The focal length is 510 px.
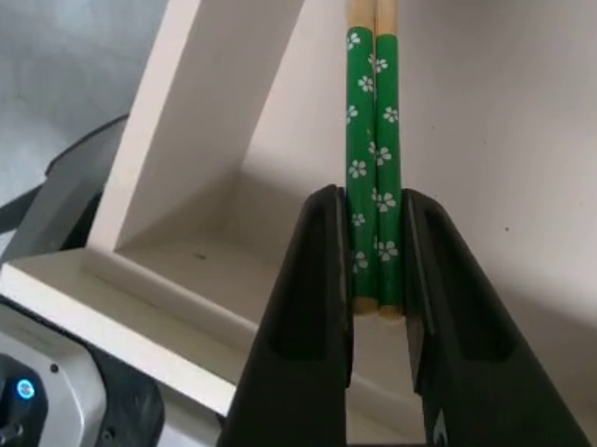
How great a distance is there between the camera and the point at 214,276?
33.2cm

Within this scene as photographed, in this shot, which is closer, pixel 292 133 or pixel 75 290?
pixel 75 290

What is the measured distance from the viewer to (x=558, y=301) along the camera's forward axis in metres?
0.363

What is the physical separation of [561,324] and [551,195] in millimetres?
97

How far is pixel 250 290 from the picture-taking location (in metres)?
0.338

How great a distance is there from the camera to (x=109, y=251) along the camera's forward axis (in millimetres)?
310

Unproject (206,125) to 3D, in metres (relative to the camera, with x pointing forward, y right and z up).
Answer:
(0.343, -0.061, 0.065)

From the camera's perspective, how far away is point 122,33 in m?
0.842

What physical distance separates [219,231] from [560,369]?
28.6 centimetres

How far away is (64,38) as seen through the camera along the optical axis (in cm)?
87.7

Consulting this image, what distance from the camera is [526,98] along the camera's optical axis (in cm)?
35.7

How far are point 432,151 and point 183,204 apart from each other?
187mm

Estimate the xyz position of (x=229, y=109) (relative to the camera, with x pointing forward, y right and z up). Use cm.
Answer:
(36.3, -4.8, 8.0)

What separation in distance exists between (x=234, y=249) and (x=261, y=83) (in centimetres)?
13.0

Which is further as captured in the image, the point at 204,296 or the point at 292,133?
the point at 292,133

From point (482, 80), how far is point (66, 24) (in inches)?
30.04

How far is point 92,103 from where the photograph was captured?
87.5cm

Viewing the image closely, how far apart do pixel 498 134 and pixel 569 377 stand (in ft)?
0.630

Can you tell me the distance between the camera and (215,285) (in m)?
0.319

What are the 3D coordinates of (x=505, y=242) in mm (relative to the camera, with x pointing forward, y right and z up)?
(370, 154, -14)
